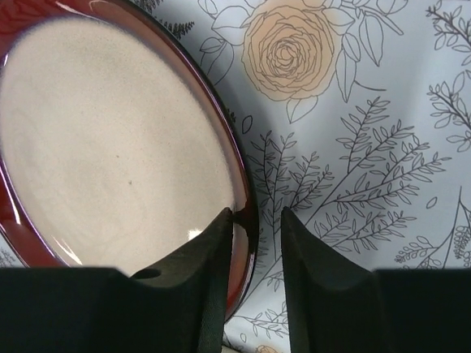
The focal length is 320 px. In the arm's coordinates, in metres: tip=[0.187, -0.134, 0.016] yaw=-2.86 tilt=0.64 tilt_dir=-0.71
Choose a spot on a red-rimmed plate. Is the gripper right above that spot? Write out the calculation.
Red-rimmed plate: pixel (105, 146)
Spot straight below the gripper: (259, 212)
Error right in the image ~ -0.089 m
Error up in the image ~ 0.025 m
Image right, in the arm's axes = (cos(yaw), sin(yaw)) = (cos(-2.86), sin(-2.86)) = (-0.961, -0.278)
Image up, in the arm's axes = (-sin(yaw), cos(yaw)) = (0.278, -0.961)
Move = error right * image right + error up * image up = -0.089 * (-0.961, -0.278) + 0.025 * (0.278, -0.961) = (0.092, 0.001) m
Goal = tip + move = (0.187, -0.134) + (0.092, 0.001) = (0.279, -0.133) m
Distance to move = sqrt(0.092**2 + 0.001**2) = 0.092 m
Lined up (within 0.02 m)? 0.092 >= 0.02, so no
